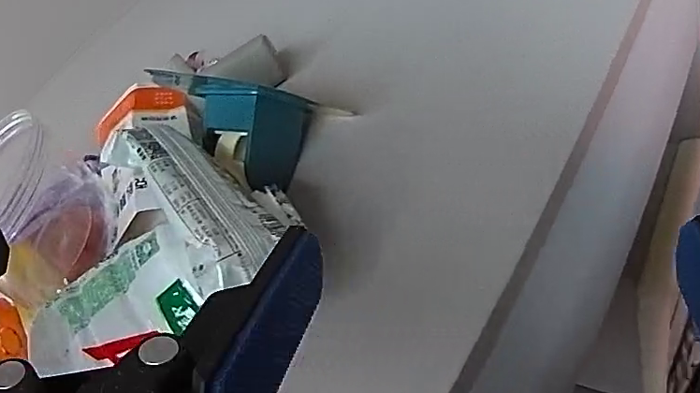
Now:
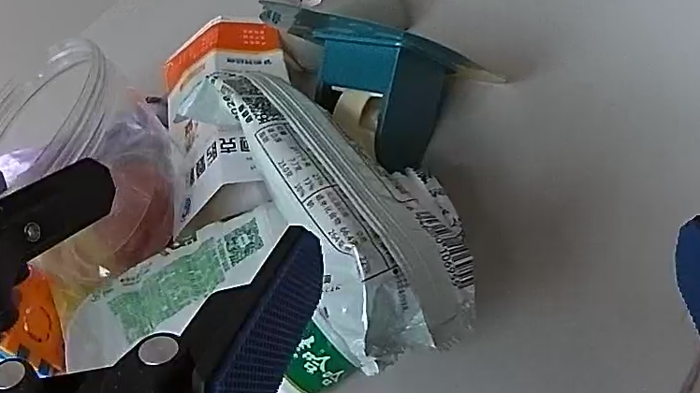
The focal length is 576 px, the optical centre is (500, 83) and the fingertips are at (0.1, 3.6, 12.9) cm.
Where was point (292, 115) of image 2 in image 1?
[176, 153]
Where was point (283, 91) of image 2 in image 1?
[172, 137]
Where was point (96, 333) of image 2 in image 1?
[49, 332]
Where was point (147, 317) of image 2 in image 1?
[84, 314]
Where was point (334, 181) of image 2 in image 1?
[199, 197]
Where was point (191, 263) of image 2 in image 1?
[113, 269]
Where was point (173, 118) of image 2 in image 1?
[102, 167]
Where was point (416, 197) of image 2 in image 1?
[263, 205]
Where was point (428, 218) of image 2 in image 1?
[265, 219]
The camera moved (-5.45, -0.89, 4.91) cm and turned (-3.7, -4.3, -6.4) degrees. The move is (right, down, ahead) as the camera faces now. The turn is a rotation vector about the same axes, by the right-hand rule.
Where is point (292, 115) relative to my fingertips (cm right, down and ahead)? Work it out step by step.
Same point in image 1: (176, 153)
Lens distortion: too large to triangulate
Depth by eye ≈ 16.5 cm
Right of the camera ≈ -6.3 cm
Down from the camera ≈ 1.0 cm
From the fingertips = (right, down, depth) - fingertips = (-6.3, 1.0, 16.5) - (0.1, 3.6, 12.9) = (-6.4, -2.6, 3.6) cm
If I closed now, would that point be between the fingertips? no
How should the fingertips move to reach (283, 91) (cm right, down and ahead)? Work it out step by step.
Same point in image 1: (172, 137)
Lens distortion: too large to triangulate
Depth by eye ≈ 17.5 cm
Right of the camera ≈ -7.0 cm
Down from the camera ≈ 0.2 cm
From the fingertips = (right, down, depth) - fingertips = (-7.0, 0.2, 17.5) - (0.1, 3.6, 12.9) = (-7.1, -3.4, 4.6) cm
If I closed now, would that point be between the fingertips? no
